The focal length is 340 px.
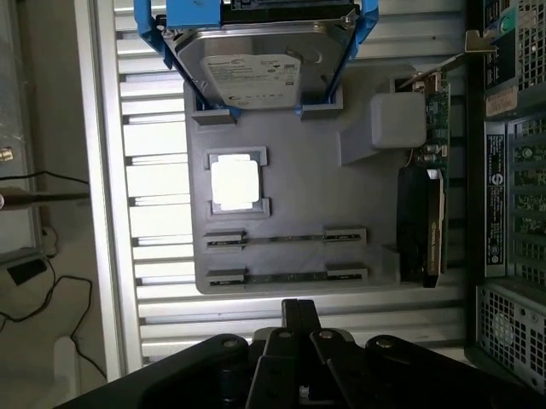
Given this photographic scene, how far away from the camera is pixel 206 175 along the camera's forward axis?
31.6 centimetres

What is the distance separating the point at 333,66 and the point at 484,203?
0.647ft

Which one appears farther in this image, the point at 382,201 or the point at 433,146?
the point at 382,201

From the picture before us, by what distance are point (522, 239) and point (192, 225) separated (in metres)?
0.294

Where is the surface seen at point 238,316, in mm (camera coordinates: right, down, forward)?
(-34, 107, 332)

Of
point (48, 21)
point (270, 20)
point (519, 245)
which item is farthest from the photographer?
point (48, 21)

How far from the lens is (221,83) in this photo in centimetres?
23.5

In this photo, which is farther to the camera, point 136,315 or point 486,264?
point 136,315

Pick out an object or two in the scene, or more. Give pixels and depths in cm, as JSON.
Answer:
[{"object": "card", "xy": [422, 221], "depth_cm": 25.1}, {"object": "square processor", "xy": [235, 182], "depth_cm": 30.3}, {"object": "hard drive", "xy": [257, 72], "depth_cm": 21.8}, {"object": "grey tray", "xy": [299, 196], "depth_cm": 31.6}, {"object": "slatted desk", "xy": [163, 170], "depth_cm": 32.4}, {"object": "ram", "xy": [286, 274], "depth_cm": 32.0}]

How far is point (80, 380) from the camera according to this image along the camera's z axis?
48.39 inches

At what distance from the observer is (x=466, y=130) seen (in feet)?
1.009

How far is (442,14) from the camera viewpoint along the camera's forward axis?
1.024 feet

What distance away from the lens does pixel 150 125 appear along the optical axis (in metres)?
0.323

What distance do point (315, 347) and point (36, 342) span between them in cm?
149.4

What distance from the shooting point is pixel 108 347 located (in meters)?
0.332

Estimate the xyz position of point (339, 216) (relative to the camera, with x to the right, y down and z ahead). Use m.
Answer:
(0.063, 0.008, 0.316)

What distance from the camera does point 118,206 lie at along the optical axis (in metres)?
0.327

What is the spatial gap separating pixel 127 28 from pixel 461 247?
1.261ft
